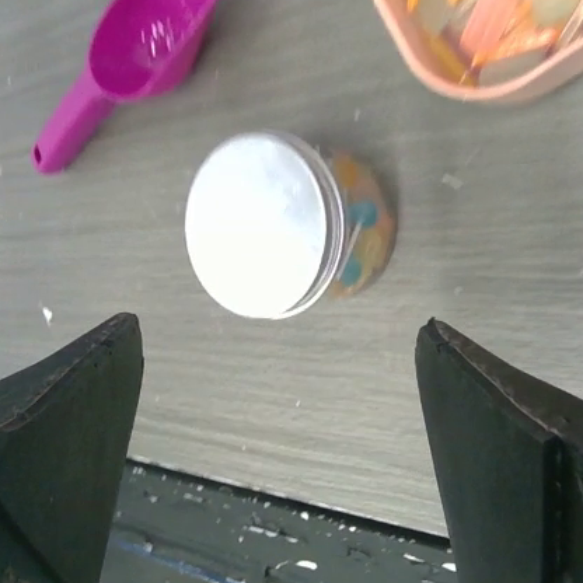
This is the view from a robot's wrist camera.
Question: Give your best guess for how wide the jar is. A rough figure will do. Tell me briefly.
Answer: Somewhere near 0.10 meters.

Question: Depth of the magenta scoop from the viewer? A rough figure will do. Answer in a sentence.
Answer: The camera is 0.36 meters from the magenta scoop.

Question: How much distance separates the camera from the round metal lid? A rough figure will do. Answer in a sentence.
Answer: The round metal lid sits about 0.27 meters away.

